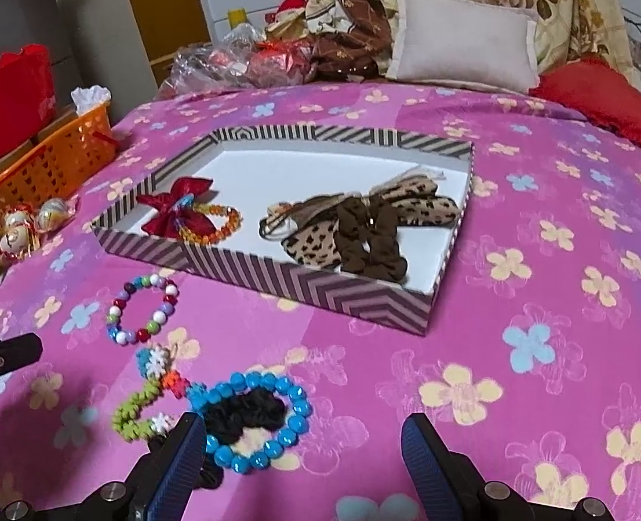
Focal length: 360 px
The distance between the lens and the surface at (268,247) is 11.4 inches.
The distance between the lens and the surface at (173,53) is 48.3 inches.
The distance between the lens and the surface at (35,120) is 17.4 inches.
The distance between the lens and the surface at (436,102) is 20.6 inches.
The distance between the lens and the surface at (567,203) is 12.1 inches.
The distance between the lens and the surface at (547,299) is 8.5 inches.
